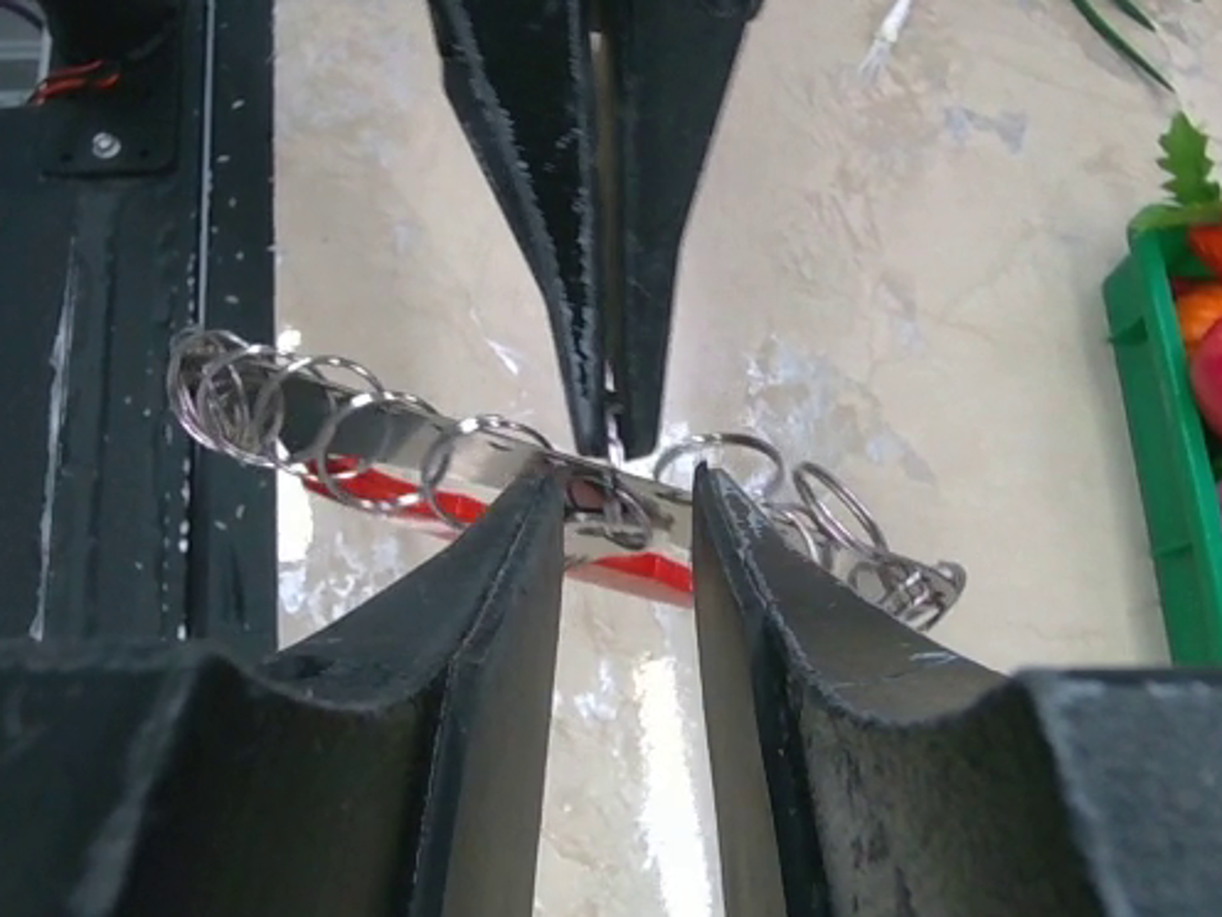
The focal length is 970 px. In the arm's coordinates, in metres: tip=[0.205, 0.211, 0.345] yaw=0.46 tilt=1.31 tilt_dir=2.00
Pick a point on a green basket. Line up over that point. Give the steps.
Green basket: pixel (1201, 607)
Spot straight below the gripper: (608, 526)
Offset right in the picture ≈ 0.316 m
Offset up in the picture ≈ 0.045 m, ignoring height (the point only appears below the landing spot because of the viewpoint)
Picture right, in the arm's axes = (cos(yaw), sin(yaw)) = (cos(0.46), sin(0.46)) = (0.896, 0.444)
Picture up, in the arm's axes = (-sin(yaw), cos(yaw)) = (-0.444, 0.896)
Move = offset right * picture right + offset up * picture up = 0.316 * (0.896, 0.444) + 0.045 * (-0.444, 0.896) = (0.263, 0.181) m
Target = tip + move = (0.205, 0.211) + (0.263, 0.181) = (0.468, 0.392) m
Length of the move = sqrt(0.263^2 + 0.181^2) = 0.319 m
Already lined up (within 0.02 m)? 0.319 >= 0.02, so no
